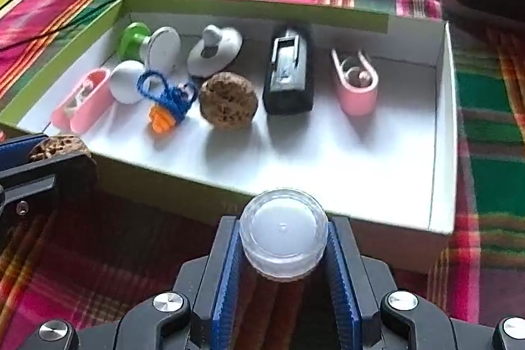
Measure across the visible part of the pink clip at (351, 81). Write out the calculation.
True size ≈ 2.4 cm
Opposite edges: (336, 84), (378, 78)
Size in the image = √((378 - 336)² + (84 - 78)²) = 42 px
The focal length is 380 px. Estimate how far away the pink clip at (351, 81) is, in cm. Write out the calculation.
Distance = focal length × true size / size in the image = 380 × 2.4 / 42 = 21.7 cm
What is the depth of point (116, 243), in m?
0.17
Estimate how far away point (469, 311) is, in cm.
13.3
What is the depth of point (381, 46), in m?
0.24
